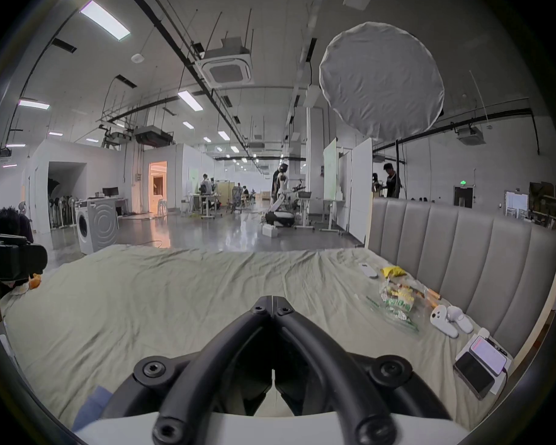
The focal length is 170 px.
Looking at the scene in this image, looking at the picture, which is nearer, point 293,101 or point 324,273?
point 324,273

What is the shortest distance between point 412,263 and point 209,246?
2.77m

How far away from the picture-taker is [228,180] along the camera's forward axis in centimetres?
698.5

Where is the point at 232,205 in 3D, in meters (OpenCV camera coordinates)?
(-1.753, -0.670, 6.474)

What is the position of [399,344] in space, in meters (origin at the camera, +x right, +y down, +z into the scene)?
(0.324, 0.318, 0.304)

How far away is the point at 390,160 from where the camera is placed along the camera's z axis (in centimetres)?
730.5

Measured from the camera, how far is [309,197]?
413.3cm

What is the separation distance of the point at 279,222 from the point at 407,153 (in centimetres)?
703.1

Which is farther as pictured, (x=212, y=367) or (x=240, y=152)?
(x=240, y=152)

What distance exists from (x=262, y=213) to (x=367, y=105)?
537.4 centimetres

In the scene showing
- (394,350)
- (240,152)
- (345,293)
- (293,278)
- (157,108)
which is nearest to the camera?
(394,350)

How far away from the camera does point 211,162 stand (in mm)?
7210

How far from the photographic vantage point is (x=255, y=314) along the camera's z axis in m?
0.09

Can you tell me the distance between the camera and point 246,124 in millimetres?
7158

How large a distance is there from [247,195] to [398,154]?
20.386 feet

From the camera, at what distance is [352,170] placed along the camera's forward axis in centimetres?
324.3

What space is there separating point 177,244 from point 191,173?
17.235 feet

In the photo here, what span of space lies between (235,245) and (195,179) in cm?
567.7

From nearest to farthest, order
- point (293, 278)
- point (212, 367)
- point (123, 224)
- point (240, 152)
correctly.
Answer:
1. point (212, 367)
2. point (293, 278)
3. point (123, 224)
4. point (240, 152)

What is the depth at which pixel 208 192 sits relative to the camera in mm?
6172

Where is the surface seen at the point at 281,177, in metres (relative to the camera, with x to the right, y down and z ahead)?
(0.090, -1.085, 4.044)

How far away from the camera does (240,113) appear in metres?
6.53

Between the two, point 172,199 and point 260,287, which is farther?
point 172,199
